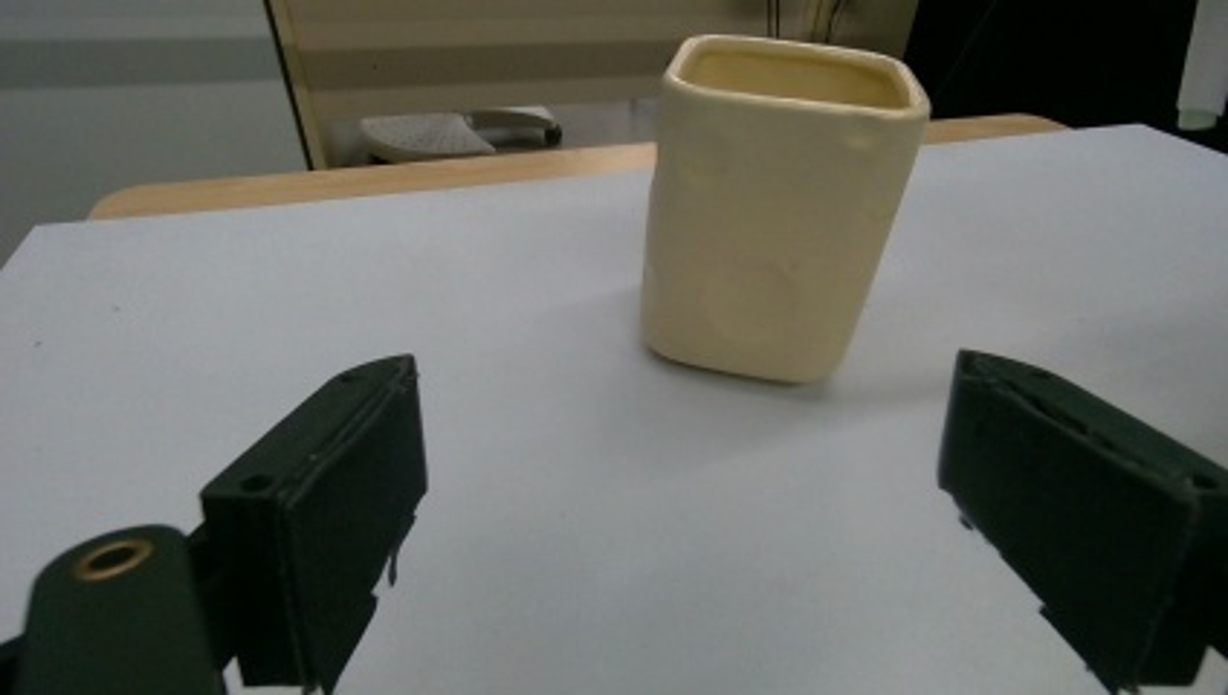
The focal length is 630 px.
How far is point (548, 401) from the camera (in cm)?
23.9
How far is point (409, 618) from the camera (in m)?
0.170
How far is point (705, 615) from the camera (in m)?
0.175
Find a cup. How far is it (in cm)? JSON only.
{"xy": [792, 120], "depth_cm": 18.6}
